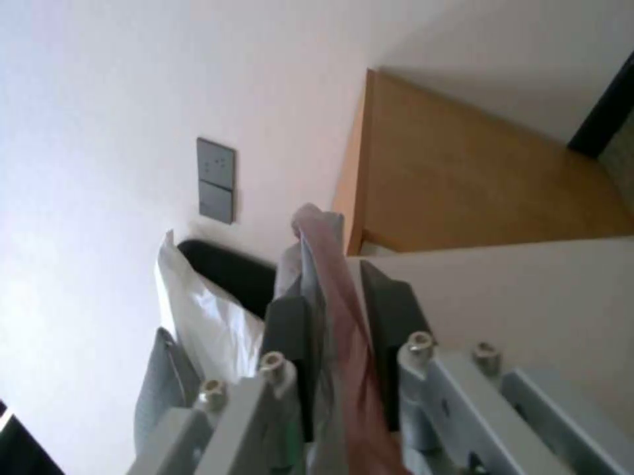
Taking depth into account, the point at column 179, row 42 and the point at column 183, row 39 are 0.9cm apart.
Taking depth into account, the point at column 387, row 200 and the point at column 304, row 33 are 31.2cm apart.
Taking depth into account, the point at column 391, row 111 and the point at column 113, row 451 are 193.9cm apart.
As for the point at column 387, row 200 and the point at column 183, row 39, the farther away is the point at column 183, row 39.
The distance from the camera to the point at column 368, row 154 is 40.9cm.
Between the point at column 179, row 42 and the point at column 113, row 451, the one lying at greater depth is the point at column 113, row 451.
